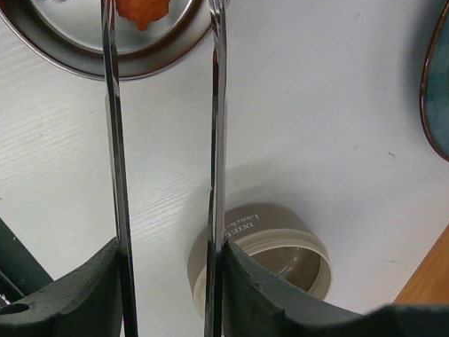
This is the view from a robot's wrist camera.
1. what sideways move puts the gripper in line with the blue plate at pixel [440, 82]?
Right by 186 millimetres.
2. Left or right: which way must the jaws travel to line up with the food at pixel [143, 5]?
Left.
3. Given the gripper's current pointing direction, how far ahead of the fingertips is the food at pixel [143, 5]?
About 107 millimetres.
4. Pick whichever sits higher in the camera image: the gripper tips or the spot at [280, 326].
The gripper tips.
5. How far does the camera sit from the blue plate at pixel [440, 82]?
About 237 millimetres.
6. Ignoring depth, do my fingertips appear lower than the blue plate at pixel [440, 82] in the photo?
Yes.
